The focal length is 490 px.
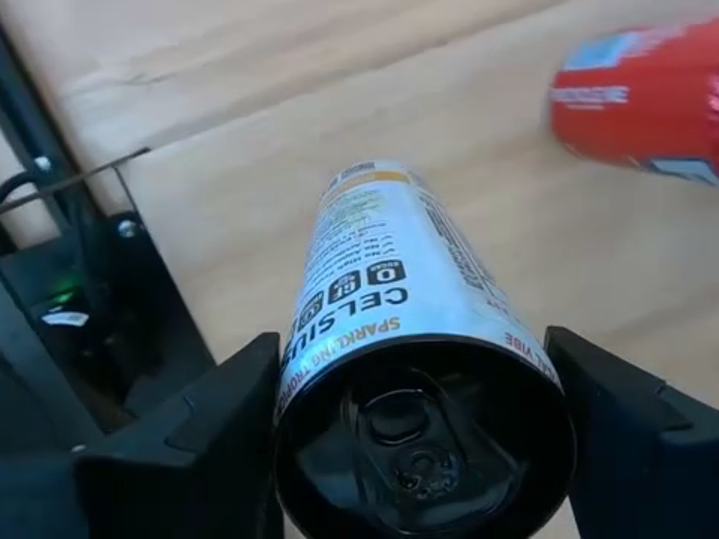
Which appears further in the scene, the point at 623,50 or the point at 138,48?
the point at 138,48

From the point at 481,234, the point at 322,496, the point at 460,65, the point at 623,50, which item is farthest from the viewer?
the point at 481,234

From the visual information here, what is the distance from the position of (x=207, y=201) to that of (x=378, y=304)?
7.24 inches

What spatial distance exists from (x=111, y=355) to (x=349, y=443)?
0.191 meters

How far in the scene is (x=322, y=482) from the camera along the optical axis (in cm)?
7.6

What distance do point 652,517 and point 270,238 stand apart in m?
0.228

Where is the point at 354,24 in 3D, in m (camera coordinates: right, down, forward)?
(-0.003, -0.135, 0.267)

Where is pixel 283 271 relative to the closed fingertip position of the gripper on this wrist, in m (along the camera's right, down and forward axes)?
(-0.051, -0.019, 0.156)

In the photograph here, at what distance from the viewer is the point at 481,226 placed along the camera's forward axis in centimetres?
27.7

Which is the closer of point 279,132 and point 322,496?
point 322,496

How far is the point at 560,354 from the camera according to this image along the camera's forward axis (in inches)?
3.35

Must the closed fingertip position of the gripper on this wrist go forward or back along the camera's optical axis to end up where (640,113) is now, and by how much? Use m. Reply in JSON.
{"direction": "forward", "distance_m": 0.085}

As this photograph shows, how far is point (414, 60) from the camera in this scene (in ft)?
0.789

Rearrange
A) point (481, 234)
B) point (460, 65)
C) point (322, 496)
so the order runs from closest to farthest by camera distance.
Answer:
point (322, 496) < point (460, 65) < point (481, 234)

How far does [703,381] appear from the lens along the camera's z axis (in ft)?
1.325

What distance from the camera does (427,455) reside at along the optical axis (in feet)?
0.250

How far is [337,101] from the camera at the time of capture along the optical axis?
0.240 m

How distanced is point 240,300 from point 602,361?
8.45 inches

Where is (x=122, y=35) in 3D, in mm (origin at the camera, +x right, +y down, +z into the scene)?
(-123, -122, 250)

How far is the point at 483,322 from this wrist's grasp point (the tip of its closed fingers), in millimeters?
35

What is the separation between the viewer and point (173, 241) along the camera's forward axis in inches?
9.75

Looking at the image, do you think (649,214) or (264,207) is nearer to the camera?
(264,207)

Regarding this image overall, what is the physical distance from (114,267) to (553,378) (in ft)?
0.826

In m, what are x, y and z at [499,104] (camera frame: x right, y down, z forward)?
(0.073, -0.087, 0.255)

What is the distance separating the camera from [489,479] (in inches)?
2.99

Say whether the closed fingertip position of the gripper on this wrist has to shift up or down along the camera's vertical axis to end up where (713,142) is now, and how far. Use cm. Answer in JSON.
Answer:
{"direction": "up", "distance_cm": 6.4}

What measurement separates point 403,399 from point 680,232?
0.977ft
